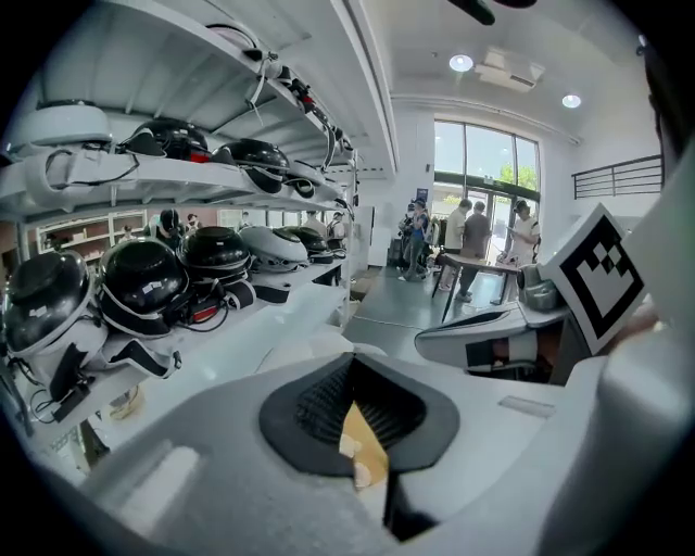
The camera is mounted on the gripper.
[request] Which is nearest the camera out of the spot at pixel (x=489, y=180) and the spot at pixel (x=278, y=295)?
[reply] Between the spot at pixel (x=278, y=295) and the spot at pixel (x=489, y=180), the nearer to the camera turns out to be the spot at pixel (x=278, y=295).
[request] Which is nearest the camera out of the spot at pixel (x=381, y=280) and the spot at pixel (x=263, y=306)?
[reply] Between the spot at pixel (x=263, y=306) and the spot at pixel (x=381, y=280), the nearer to the camera turns out to be the spot at pixel (x=263, y=306).
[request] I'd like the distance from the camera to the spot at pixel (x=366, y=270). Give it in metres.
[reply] Along the camera's viewing axis, the spot at pixel (x=366, y=270) is 4.0 m out.
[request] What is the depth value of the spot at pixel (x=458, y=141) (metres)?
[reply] From where the picture was taken, the spot at pixel (x=458, y=141) is about 3.3 m away.
